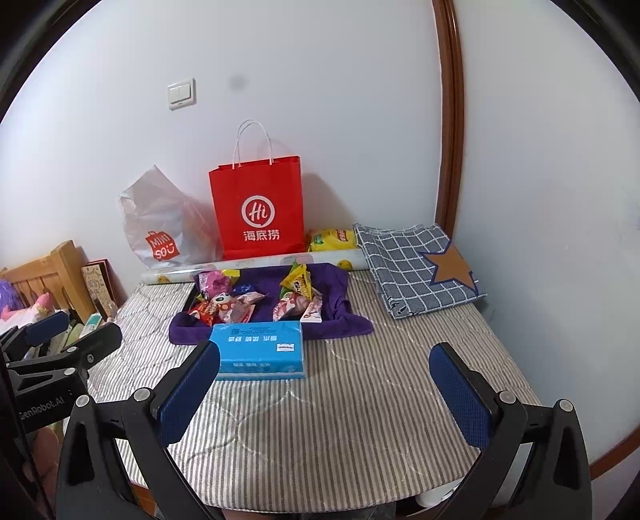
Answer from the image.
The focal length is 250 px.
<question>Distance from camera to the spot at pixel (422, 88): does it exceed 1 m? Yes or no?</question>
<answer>no</answer>
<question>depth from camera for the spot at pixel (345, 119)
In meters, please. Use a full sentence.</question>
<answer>From the viewpoint of this photo, the spot at pixel (345, 119) is 0.592 m away.</answer>
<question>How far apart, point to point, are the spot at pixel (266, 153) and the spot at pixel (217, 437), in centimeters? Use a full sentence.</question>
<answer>The actual distance between the spot at pixel (266, 153) and the spot at pixel (217, 437) is close to 66.9 cm.</answer>
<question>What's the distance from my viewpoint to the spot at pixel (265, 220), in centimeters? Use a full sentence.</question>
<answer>Seen from the camera, the spot at pixel (265, 220) lies at a depth of 59.6 cm.</answer>
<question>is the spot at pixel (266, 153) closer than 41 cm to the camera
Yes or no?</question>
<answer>no</answer>
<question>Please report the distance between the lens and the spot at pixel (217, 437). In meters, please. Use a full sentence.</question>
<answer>The spot at pixel (217, 437) appears at a camera distance of 0.268 m.</answer>
